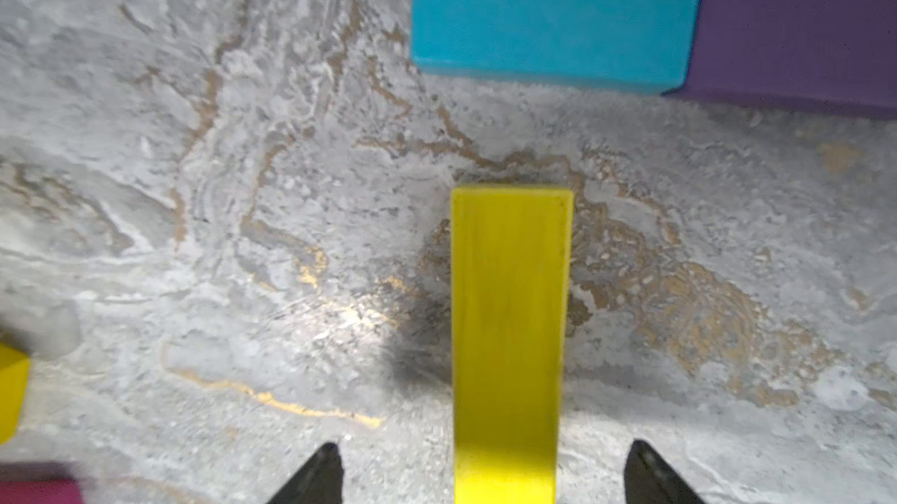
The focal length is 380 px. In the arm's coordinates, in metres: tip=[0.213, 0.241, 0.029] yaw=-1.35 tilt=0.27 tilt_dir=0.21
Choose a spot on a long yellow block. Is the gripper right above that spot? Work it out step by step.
Long yellow block: at (509, 351)
Spot straight below the gripper: (492, 452)
Gap right in the image ≈ 0.004 m
Gap up in the image ≈ 0.027 m
Image right, in the arm's axes = (cos(yaw), sin(yaw)) = (cos(-1.35), sin(-1.35)) = (0.219, -0.976)
Image up, in the arm's axes = (-sin(yaw), cos(yaw)) = (0.976, 0.219)
Move = gap right · image right + gap up · image up = 0.004 · (0.219, -0.976) + 0.027 · (0.976, 0.219) = (0.027, 0.002) m
Goal = tip + move = (0.213, 0.241) + (0.027, 0.002) = (0.240, 0.243) m
Distance to move = √(0.027² + 0.002²) = 0.027 m
Lined up (within 0.02 m)? 0.027 ≥ 0.02, so no
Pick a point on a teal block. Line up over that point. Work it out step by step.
Teal block: at (556, 2)
Spot straight below the gripper: (492, 452)
Gap right in the image ≈ 0.013 m
Gap up in the image ≈ 0.100 m
Image right, in the arm's axes = (cos(yaw), sin(yaw)) = (cos(-1.35), sin(-1.35)) = (0.219, -0.976)
Image up, in the arm's axes = (-sin(yaw), cos(yaw)) = (0.976, 0.219)
Move = gap right · image right + gap up · image up = 0.013 · (0.219, -0.976) + 0.100 · (0.976, 0.219) = (0.100, 0.009) m
Goal = tip + move = (0.213, 0.241) + (0.100, 0.009) = (0.313, 0.250) m
Distance to move = √(0.100² + 0.009²) = 0.100 m
Already lined up (within 0.02 m)? 0.100 ≥ 0.02, so no
